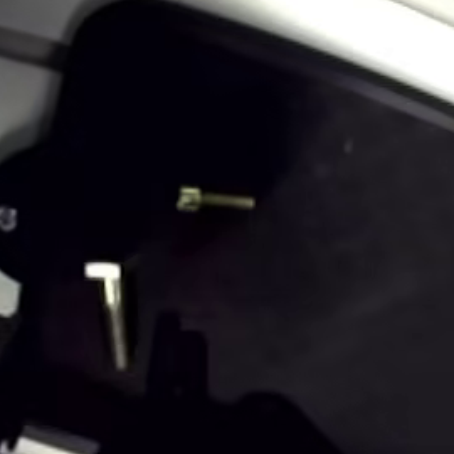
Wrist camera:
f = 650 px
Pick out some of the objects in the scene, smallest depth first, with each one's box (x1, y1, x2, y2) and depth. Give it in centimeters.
1. brass screw: [177, 187, 256, 214]; 17.9 cm
2. silver bolt: [86, 262, 129, 372]; 18.5 cm

